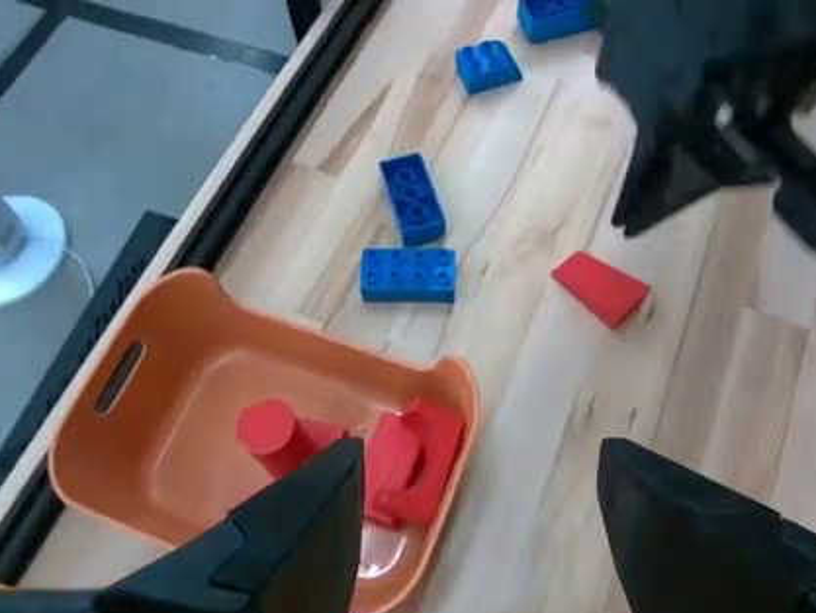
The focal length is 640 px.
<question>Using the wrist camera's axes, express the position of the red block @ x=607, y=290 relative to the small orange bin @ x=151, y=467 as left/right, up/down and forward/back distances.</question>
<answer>right 29.4 cm, up 11.4 cm and forward 3.7 cm</answer>
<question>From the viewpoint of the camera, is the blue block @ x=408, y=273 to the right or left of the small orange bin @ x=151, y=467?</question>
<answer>right</answer>
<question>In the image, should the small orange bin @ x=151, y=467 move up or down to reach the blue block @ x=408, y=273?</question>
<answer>up</answer>
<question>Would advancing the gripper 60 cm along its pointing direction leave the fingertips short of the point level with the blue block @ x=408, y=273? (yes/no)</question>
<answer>no</answer>
